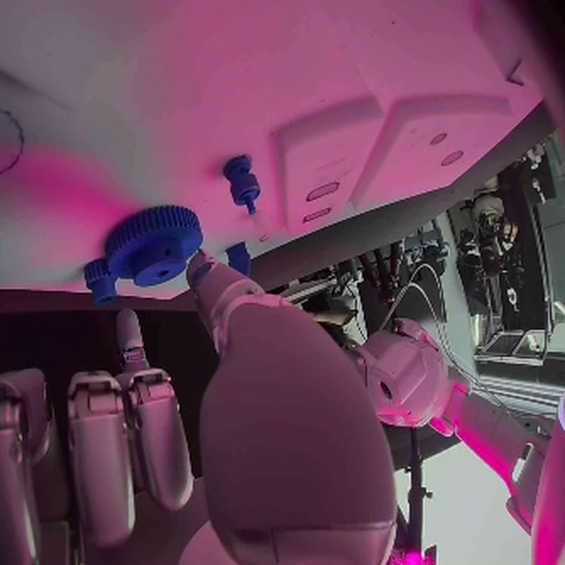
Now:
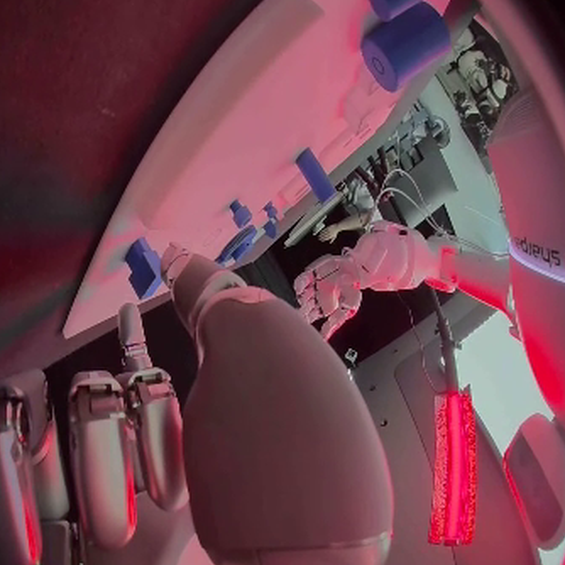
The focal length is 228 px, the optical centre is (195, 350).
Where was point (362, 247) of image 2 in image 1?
[389, 352]
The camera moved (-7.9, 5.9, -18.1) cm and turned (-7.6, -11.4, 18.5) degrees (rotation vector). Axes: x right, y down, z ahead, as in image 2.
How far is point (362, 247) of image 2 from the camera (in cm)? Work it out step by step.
Match in image 1: (389, 352)
Lens distortion: too large to triangulate
Depth by eye ≈ 32.0 cm
